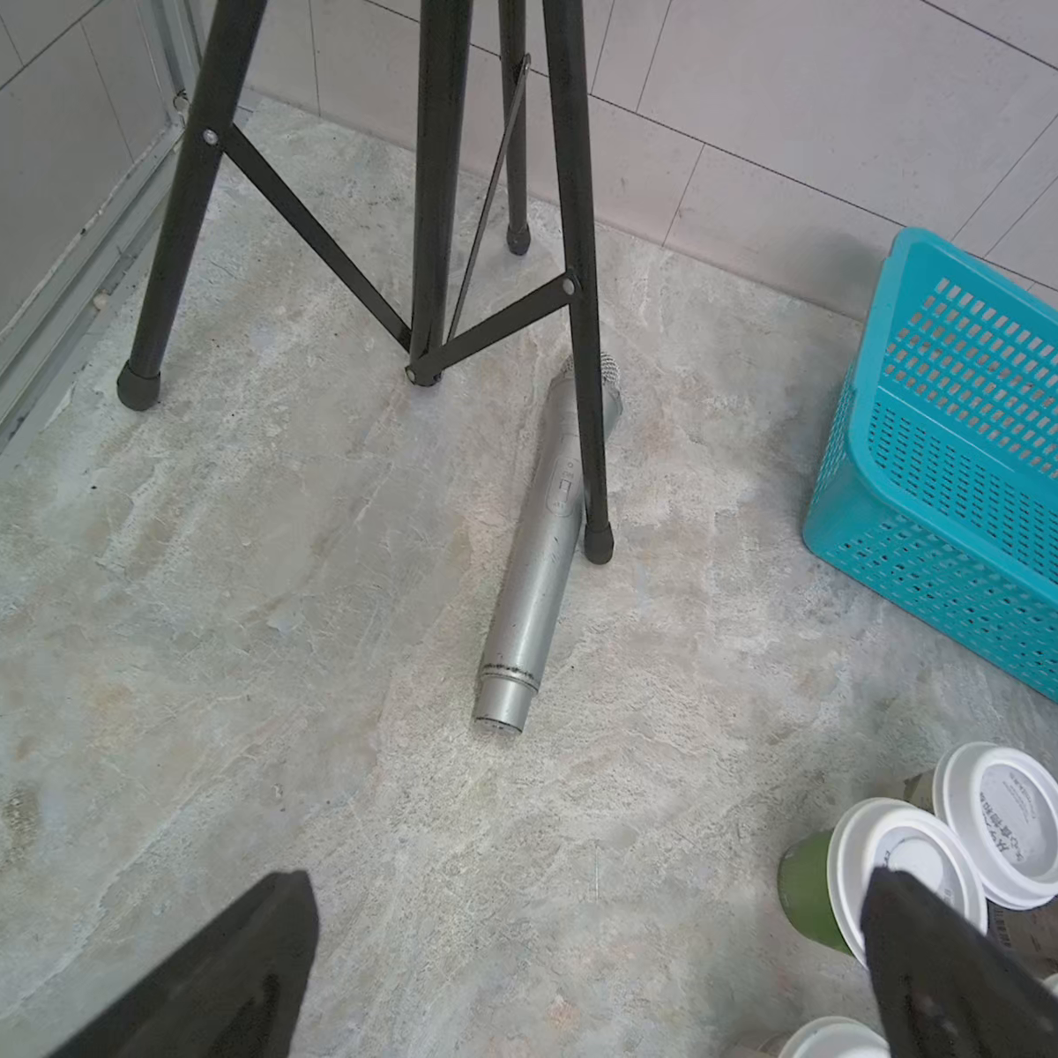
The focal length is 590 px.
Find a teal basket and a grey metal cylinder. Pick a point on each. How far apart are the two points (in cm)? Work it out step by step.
Teal basket: at (868, 367), depth ≈ 34.7 cm
Grey metal cylinder: at (547, 549), depth ≈ 32.3 cm
Difference across the image ≈ 21.1 cm
Depth difference = 34.7 − 32.3 = 2.4 cm
Straight-line distance = √(difference across the image² + depth difference²) = √(21.1² + 2.4²) = 21.2 cm
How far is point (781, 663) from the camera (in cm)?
37.0
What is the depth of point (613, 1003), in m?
0.268
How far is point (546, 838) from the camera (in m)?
0.289
